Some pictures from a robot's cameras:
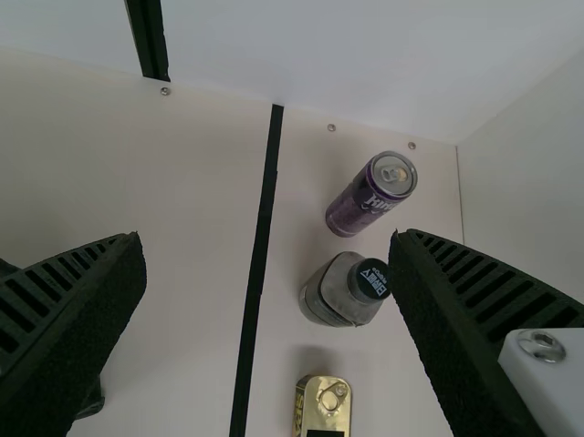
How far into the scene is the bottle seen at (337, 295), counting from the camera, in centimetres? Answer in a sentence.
From the viewpoint of this photo, the bottle seen at (337, 295) is 34 centimetres away.

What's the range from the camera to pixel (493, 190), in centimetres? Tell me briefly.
The picture puts pixel (493, 190) at a depth of 52 centimetres.

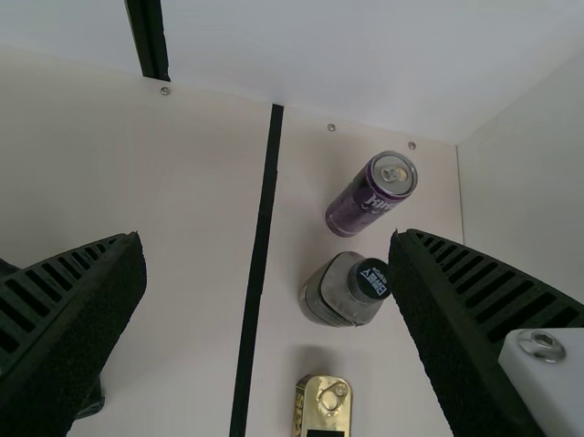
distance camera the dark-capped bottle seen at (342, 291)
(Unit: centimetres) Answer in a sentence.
Judging by eye, the dark-capped bottle seen at (342, 291) is 34 centimetres from the camera.

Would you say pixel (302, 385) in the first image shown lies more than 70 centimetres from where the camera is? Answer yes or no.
No

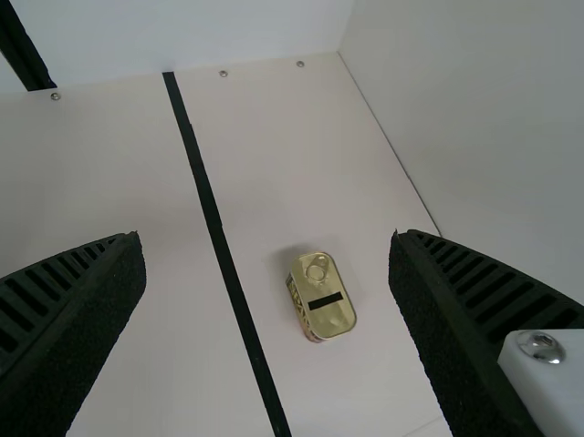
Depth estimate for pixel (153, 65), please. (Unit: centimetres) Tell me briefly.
The z-distance from the camera to pixel (153, 65) is 57 centimetres.

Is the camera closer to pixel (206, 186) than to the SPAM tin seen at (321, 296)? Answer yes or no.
No

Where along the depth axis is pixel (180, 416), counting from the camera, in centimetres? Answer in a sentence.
From where the picture was taken, pixel (180, 416) is about 38 centimetres away.

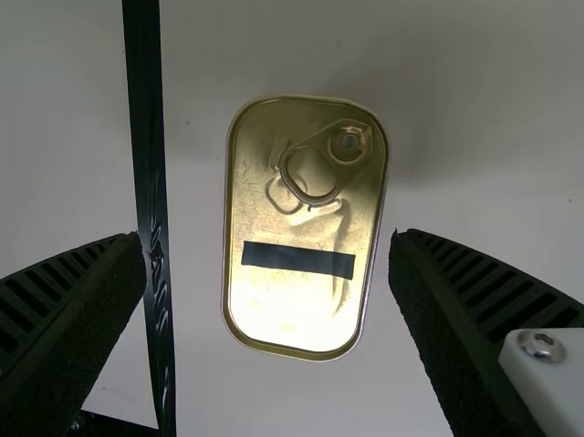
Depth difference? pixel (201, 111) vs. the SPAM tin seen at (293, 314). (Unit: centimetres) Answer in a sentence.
Along the viewing axis, pixel (201, 111) lies beyond the SPAM tin seen at (293, 314) by 3 centimetres.

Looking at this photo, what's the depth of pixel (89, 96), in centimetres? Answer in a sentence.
In this image, the depth of pixel (89, 96) is roughly 18 centimetres.

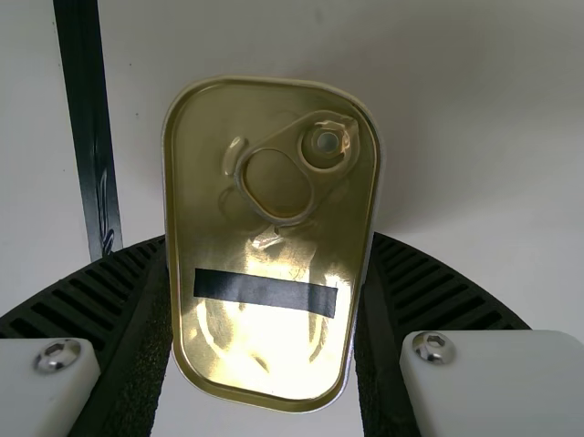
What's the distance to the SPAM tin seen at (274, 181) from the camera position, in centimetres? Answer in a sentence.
From the lens, the SPAM tin seen at (274, 181) is about 9 centimetres away.

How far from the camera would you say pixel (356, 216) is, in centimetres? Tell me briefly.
In camera coordinates, pixel (356, 216) has a depth of 9 centimetres.

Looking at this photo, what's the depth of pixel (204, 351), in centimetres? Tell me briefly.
The camera is separated from pixel (204, 351) by 12 centimetres.

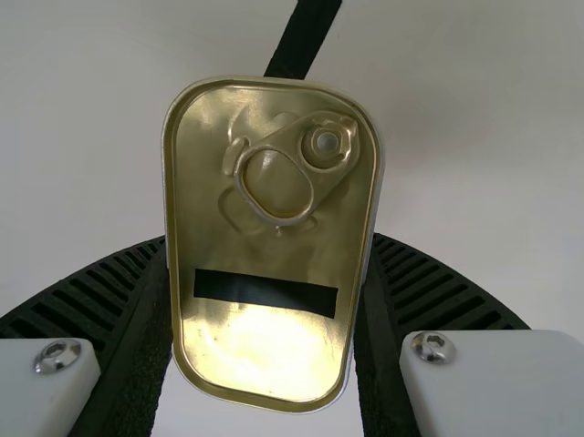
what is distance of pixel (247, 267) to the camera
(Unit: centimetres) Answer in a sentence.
In this image, the depth of pixel (247, 267) is roughly 10 centimetres.

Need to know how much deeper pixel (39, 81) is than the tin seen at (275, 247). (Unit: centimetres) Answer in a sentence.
The extra depth of pixel (39, 81) over the tin seen at (275, 247) is 11 centimetres.

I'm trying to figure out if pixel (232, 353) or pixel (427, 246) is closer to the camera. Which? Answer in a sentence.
Of pixel (232, 353) and pixel (427, 246), nearest the camera position is pixel (232, 353).

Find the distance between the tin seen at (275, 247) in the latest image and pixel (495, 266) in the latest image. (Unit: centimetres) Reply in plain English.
Straight-line distance, the tin seen at (275, 247) in the latest image to pixel (495, 266) in the latest image: 15 centimetres.

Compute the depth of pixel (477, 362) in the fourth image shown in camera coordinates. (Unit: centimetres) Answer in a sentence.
The distance from the camera to pixel (477, 362) in the fourth image shown is 6 centimetres.

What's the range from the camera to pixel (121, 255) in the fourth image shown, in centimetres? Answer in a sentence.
From where the picture was taken, pixel (121, 255) in the fourth image shown is about 10 centimetres away.

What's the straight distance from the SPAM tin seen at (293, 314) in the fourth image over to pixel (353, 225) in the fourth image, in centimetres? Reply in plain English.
Straight-line distance, the SPAM tin seen at (293, 314) in the fourth image to pixel (353, 225) in the fourth image: 4 centimetres.

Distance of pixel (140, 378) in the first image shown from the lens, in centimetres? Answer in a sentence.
Pixel (140, 378) in the first image shown has a depth from the camera of 40 centimetres.

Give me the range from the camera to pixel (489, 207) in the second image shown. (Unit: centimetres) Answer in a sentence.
Pixel (489, 207) in the second image shown sits 52 centimetres from the camera.

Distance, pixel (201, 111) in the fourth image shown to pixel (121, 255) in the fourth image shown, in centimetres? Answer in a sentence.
The Euclidean distance from pixel (201, 111) in the fourth image shown to pixel (121, 255) in the fourth image shown measures 10 centimetres.

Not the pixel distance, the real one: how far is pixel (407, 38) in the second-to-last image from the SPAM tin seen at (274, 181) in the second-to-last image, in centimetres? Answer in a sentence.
The segment joining pixel (407, 38) in the second-to-last image and the SPAM tin seen at (274, 181) in the second-to-last image has a length of 7 centimetres.

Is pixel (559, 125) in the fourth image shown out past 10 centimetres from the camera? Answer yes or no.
Yes

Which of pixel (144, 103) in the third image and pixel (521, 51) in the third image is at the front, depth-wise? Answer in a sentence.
When pixel (144, 103) in the third image and pixel (521, 51) in the third image are compared by distance to the camera, the closer is pixel (521, 51) in the third image.

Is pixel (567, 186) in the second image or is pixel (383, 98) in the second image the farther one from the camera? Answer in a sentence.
Of pixel (567, 186) in the second image and pixel (383, 98) in the second image, the one with the larger depth is pixel (383, 98) in the second image.

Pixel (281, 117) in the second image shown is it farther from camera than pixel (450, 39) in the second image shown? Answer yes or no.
Yes

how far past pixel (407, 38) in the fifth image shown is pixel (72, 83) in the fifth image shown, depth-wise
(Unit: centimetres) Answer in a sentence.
Taking pixel (407, 38) in the fifth image shown as the reference, pixel (72, 83) in the fifth image shown is farther away by 3 centimetres.

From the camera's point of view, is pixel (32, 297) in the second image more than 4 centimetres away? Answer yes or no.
Yes

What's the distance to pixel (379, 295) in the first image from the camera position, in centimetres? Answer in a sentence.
The distance between the lens and pixel (379, 295) in the first image is 32 centimetres.

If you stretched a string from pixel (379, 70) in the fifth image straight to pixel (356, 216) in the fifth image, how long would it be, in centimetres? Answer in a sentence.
Going straight from pixel (379, 70) in the fifth image to pixel (356, 216) in the fifth image covers 6 centimetres.

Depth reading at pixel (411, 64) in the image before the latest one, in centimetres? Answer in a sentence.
Pixel (411, 64) in the image before the latest one has a depth from the camera of 12 centimetres.

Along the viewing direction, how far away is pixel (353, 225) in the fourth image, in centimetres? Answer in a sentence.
The estimated depth of pixel (353, 225) in the fourth image from the camera is 13 centimetres.

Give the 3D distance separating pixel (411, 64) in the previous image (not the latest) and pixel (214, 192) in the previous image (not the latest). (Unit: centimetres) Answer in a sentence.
The distance of pixel (411, 64) in the previous image (not the latest) from pixel (214, 192) in the previous image (not the latest) is about 8 centimetres.

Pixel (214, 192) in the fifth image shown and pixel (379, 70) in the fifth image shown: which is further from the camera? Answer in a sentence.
Of pixel (214, 192) in the fifth image shown and pixel (379, 70) in the fifth image shown, the one with the larger depth is pixel (379, 70) in the fifth image shown.

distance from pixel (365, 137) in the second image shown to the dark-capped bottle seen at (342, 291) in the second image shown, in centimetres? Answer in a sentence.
The straight-line distance between pixel (365, 137) in the second image shown and the dark-capped bottle seen at (342, 291) in the second image shown is 32 centimetres.

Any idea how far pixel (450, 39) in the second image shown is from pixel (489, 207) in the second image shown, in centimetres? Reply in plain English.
Straight-line distance, pixel (450, 39) in the second image shown to pixel (489, 207) in the second image shown: 24 centimetres.

